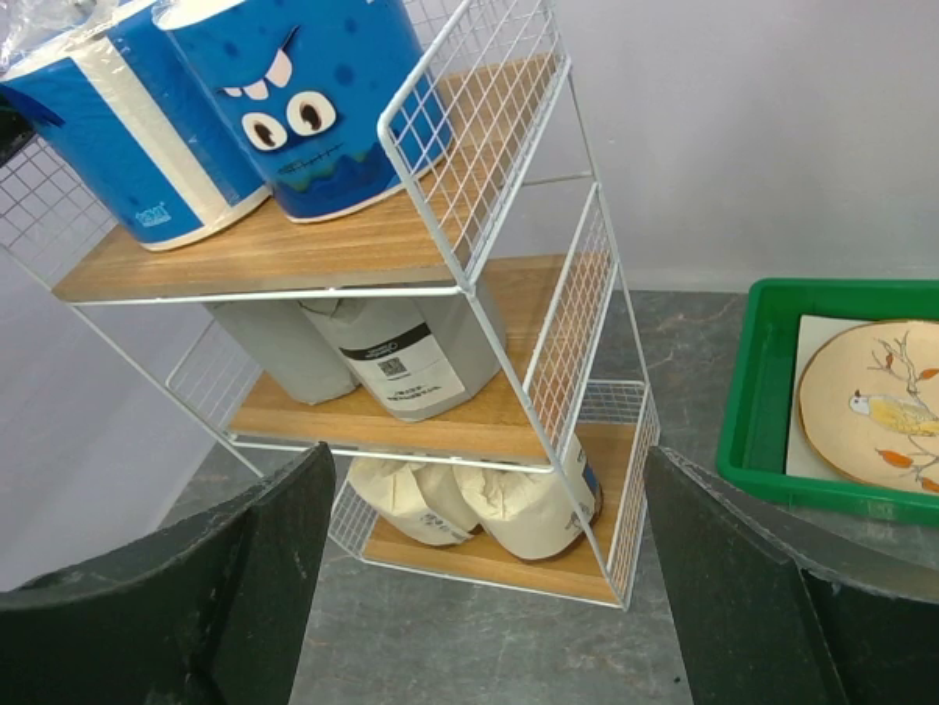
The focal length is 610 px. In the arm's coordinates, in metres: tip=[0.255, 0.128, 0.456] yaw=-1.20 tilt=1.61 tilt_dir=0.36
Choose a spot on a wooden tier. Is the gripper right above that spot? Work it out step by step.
Wooden tier: pixel (379, 245)
Going straight down, the gripper lands: below the picture
Gap right in the picture: about -0.062 m
Gap up in the picture: about 0.152 m
Picture right, in the arm's axes = (cos(yaw), sin(yaw)) = (cos(-1.20), sin(-1.20)) = (0.362, -0.932)
Picture up, in the arm's axes = (-sin(yaw), cos(yaw)) = (0.932, 0.362)
Move = gap right * picture right + gap up * picture up = -0.062 * (0.362, -0.932) + 0.152 * (0.932, 0.362) = (0.119, 0.113) m
Goal = tip + move = (0.255, 0.128) + (0.119, 0.113) = (0.374, 0.241) m
Distance to move = sqrt(0.119^2 + 0.113^2) = 0.164 m
Lined up (within 0.02 m)? 0.164 >= 0.02, so no
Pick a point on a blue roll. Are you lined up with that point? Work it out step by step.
Blue roll: pixel (116, 102)
Going straight down, the gripper lands: below the picture
Gap right in the picture: about -0.171 m
Gap up in the picture: about 0.214 m
Picture right, in the arm's axes = (cos(yaw), sin(yaw)) = (cos(-1.20), sin(-1.20)) = (0.362, -0.932)
Picture up, in the arm's axes = (-sin(yaw), cos(yaw)) = (0.932, 0.362)
Move = gap right * picture right + gap up * picture up = -0.171 * (0.362, -0.932) + 0.214 * (0.932, 0.362) = (0.138, 0.237) m
Goal = tip + move = (0.255, 0.128) + (0.138, 0.237) = (0.393, 0.365) m
Distance to move = sqrt(0.138^2 + 0.237^2) = 0.274 m
Lined up (within 0.02 m)? 0.274 >= 0.02, so no
